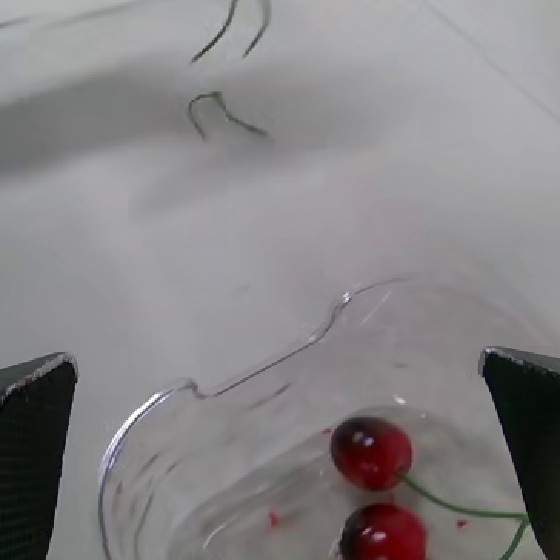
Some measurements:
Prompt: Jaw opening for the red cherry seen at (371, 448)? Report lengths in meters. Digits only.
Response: 0.030

